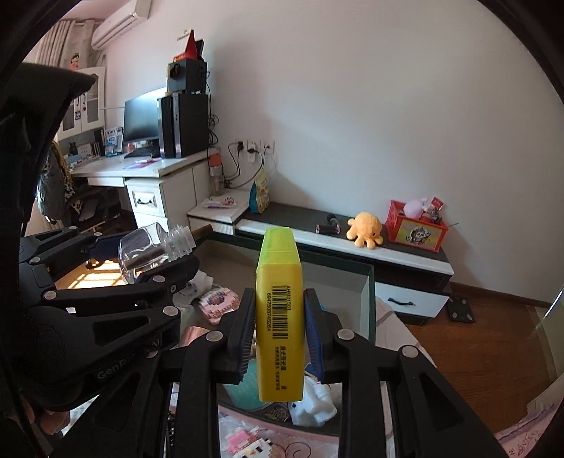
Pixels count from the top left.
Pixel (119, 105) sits 1297 mm from the camera.
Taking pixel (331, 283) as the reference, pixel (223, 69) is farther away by 670 mm.
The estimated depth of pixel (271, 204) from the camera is 1314 mm.
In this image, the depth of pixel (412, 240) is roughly 998 mm.
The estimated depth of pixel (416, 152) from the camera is 949 mm.
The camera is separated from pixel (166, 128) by 935 mm.
